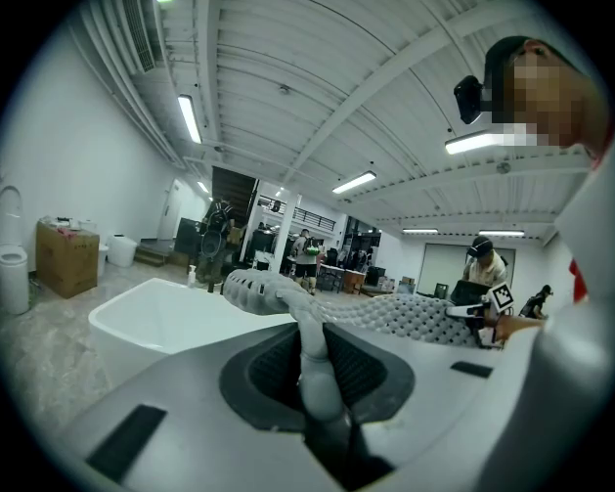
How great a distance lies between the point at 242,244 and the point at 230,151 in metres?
2.346

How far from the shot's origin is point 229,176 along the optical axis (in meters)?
3.772

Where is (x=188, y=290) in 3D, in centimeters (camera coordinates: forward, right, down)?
(91.5, -90.3, 33.7)

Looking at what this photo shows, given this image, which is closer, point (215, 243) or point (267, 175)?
point (215, 243)

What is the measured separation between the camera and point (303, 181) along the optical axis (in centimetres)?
386.9

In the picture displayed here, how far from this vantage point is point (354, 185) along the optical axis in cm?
274.6

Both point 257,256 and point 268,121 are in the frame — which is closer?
point 268,121

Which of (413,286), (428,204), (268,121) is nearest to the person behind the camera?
(268,121)

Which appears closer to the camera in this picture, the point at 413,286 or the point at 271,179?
the point at 271,179

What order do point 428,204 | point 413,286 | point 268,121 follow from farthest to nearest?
point 413,286
point 428,204
point 268,121

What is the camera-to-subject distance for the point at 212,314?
78.0 cm

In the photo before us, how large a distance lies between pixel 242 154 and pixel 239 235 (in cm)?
200.7

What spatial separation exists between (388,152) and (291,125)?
160.3 centimetres

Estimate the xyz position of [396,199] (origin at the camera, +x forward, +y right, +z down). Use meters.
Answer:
(3.329, 2.263, -1.208)

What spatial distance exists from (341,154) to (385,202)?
210.6 centimetres

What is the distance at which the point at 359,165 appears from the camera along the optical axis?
258.5 cm

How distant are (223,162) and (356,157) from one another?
10.205ft

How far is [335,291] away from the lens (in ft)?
14.746

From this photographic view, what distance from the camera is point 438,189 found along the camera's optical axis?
2294mm

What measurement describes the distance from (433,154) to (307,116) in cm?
195.3

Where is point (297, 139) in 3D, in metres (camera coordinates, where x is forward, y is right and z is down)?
(2.263, -0.177, -1.873)

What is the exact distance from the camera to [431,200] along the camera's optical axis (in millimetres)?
2747

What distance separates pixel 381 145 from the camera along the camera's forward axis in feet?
6.149
